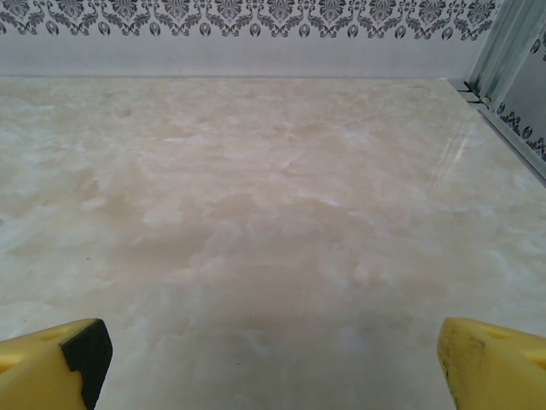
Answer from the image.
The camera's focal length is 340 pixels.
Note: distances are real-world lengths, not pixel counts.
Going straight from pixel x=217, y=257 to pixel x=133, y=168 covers 119 mm.
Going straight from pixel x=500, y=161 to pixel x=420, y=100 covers 117 mm.
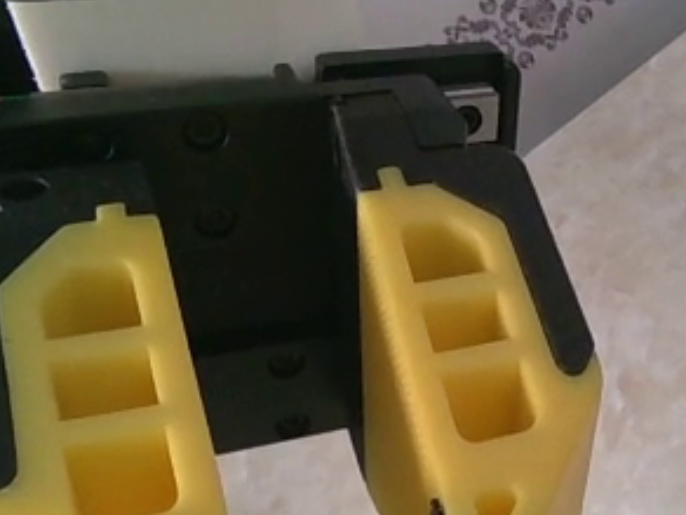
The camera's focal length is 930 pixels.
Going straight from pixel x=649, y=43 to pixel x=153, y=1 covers 698 mm.
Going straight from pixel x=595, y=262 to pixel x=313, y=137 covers 471 mm.
